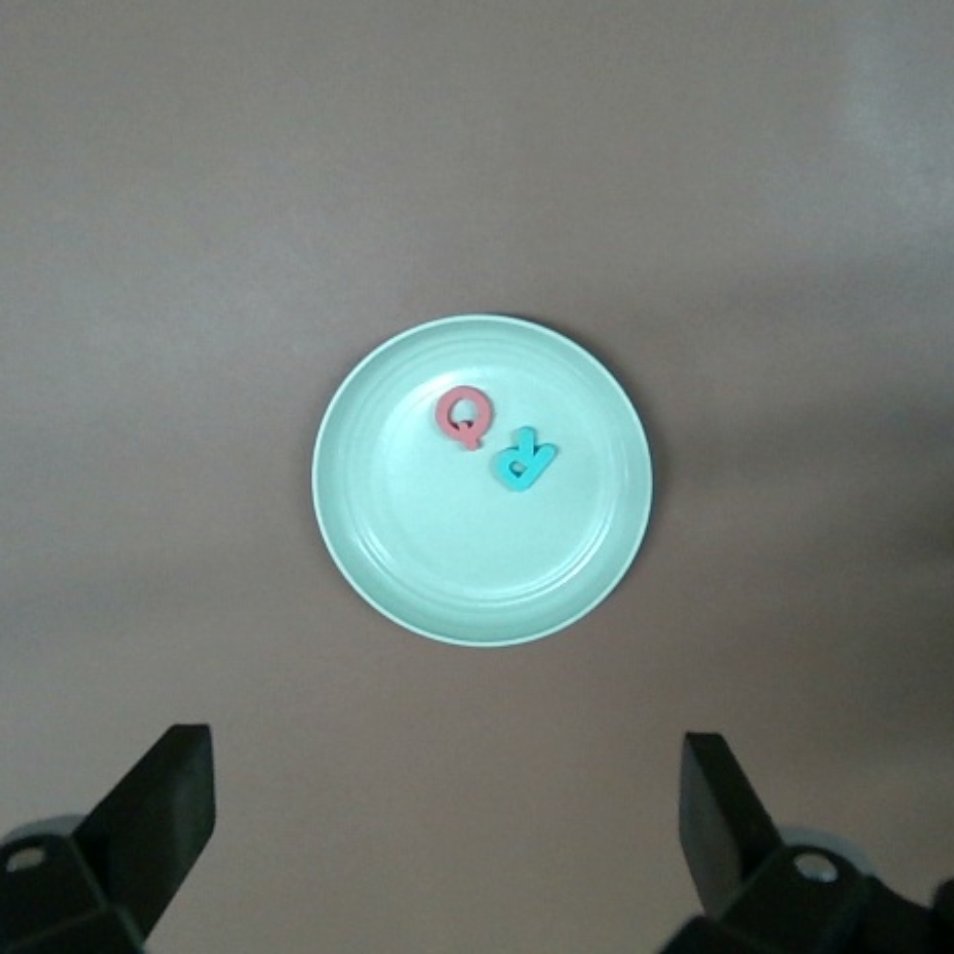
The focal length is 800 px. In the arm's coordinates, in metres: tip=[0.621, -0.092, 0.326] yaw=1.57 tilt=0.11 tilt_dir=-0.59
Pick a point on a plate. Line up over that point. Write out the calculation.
Plate: pixel (481, 477)
Going straight down, the gripper lands at: (513, 480)
Error right in the image ≈ -0.019 m
Error up in the image ≈ 0.001 m
Image right, in the arm's axes = (cos(yaw), sin(yaw)) = (cos(1.57), sin(1.57)) = (0.001, 1.000)
Image up, in the arm's axes = (-sin(yaw), cos(yaw)) = (-1.000, 0.001)
Move = error right * image right + error up * image up = -0.019 * (0.001, 1.000) + 0.001 * (-1.000, 0.001) = (-0.001, -0.019) m
Target = tip + move = (0.621, -0.092) + (-0.001, -0.019) = (0.620, -0.111) m
Distance to move = sqrt((-0.001)^2 + (-0.019)^2) = 0.019 m
Already lined up (within 0.02 m)? 0.019 < 0.02, so yes
